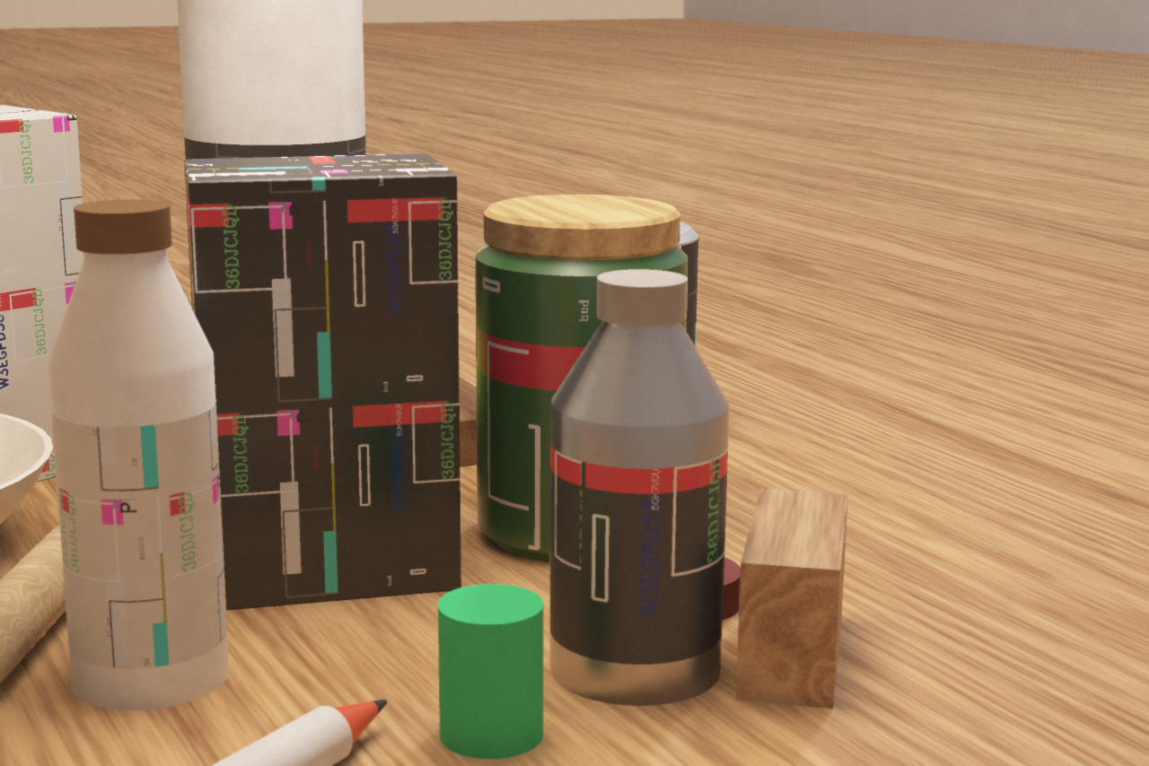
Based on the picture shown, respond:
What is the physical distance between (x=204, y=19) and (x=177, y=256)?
0.60 m

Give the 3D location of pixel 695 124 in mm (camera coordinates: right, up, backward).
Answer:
(173, 372, -2384)

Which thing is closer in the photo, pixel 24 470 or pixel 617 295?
pixel 617 295

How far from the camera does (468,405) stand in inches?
32.60

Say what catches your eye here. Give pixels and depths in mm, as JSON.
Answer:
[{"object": "box", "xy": [331, 371], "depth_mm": 620}, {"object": "bottle", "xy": [638, 503], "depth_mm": 539}]

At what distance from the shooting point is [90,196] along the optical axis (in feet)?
5.44

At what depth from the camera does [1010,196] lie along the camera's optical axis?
1709 millimetres

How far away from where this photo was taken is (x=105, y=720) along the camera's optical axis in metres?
0.54

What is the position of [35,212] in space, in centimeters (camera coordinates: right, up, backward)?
(-24.5, 7.8, -75.6)

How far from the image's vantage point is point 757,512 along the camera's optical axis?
59.8 cm

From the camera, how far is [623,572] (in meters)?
0.55

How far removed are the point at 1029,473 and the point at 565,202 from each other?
0.908 ft

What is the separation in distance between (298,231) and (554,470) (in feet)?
0.44

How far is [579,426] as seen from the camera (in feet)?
1.77

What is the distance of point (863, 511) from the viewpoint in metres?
0.75

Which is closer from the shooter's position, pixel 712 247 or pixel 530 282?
pixel 530 282

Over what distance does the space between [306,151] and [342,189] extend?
0.620ft

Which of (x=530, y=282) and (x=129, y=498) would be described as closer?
(x=129, y=498)
